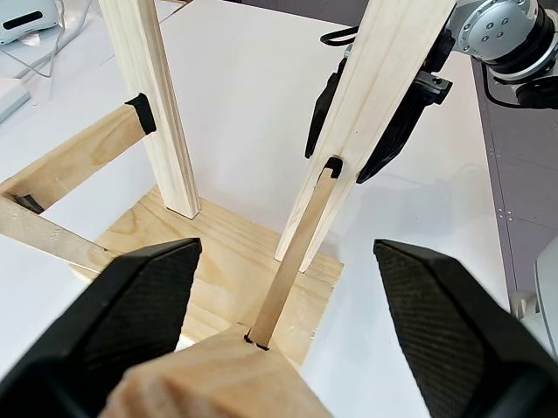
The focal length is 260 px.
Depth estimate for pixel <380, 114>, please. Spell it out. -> fifteen centimetres
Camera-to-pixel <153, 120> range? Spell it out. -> twenty-two centimetres
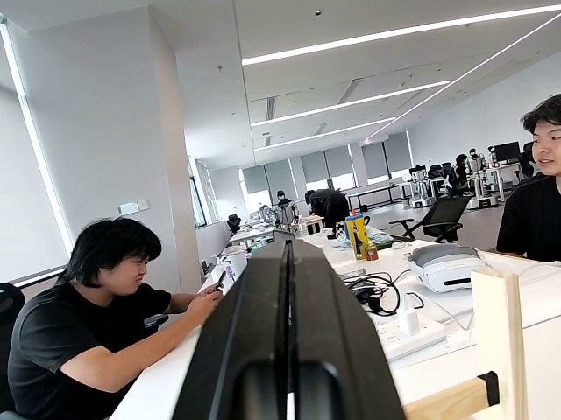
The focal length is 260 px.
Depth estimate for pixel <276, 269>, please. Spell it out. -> eight centimetres
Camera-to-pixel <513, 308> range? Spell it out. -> twenty-three centimetres
